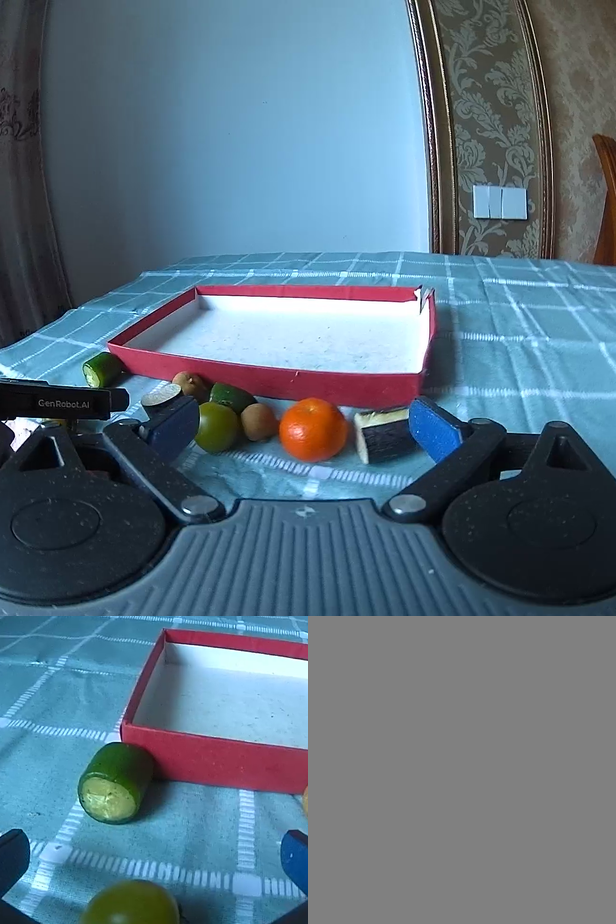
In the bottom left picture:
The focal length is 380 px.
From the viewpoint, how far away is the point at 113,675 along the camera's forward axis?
0.337 meters

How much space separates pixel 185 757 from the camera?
203mm

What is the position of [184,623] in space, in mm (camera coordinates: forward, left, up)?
(487, -42, 196)

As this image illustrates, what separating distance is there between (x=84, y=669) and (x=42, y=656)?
5.6 centimetres

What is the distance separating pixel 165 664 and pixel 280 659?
4.37 inches

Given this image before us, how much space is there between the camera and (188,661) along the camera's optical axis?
35.1 centimetres

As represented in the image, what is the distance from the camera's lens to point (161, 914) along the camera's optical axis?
11.7cm

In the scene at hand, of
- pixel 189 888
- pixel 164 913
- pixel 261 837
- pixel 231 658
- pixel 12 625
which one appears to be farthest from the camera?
pixel 12 625

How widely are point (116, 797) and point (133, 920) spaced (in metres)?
0.077

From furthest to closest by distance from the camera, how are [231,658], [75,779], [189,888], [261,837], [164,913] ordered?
[231,658] > [75,779] > [261,837] > [189,888] > [164,913]

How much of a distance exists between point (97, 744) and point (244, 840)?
0.384ft

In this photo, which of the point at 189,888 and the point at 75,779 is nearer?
the point at 189,888

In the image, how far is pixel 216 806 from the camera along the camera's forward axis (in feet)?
0.671

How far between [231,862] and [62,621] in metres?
0.426

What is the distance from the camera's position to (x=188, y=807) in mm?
202

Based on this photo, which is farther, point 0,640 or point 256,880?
point 0,640

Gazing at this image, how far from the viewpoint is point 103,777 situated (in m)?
0.180

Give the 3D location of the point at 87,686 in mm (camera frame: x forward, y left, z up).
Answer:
(319, 57, 72)

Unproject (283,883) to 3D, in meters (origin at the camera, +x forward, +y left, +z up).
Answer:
(0.162, -0.059, -0.053)

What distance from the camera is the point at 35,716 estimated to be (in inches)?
10.83

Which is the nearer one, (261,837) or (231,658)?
(261,837)

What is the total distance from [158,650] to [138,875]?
209 mm

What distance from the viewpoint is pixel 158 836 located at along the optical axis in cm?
18.5
